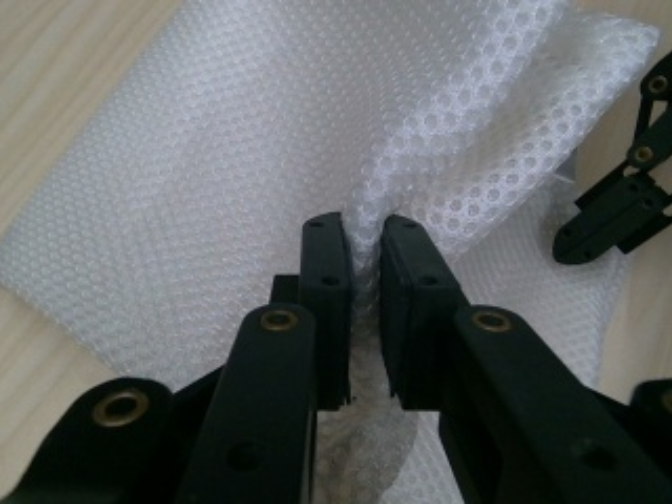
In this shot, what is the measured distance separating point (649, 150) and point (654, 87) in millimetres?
21

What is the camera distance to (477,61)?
0.377 feet

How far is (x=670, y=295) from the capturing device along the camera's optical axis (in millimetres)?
192

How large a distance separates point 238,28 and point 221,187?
0.069 metres

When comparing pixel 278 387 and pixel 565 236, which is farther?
pixel 565 236

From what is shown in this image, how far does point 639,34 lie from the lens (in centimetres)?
13.1

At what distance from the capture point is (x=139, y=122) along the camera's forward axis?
183 millimetres

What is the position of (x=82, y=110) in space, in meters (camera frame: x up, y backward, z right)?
(0.064, -0.204, -0.115)

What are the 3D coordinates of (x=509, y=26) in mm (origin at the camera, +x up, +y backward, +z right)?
(58, -117, 45)

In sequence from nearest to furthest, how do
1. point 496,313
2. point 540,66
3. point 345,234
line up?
point 496,313
point 345,234
point 540,66

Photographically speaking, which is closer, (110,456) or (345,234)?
(110,456)

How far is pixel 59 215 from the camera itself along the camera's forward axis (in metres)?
0.170

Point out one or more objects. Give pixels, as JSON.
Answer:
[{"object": "white mesh bag", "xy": [229, 158]}]

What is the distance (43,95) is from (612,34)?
0.226 m

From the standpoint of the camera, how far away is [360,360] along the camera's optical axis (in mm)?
104

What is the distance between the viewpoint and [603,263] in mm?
188

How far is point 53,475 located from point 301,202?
123 mm

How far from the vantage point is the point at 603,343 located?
182 mm
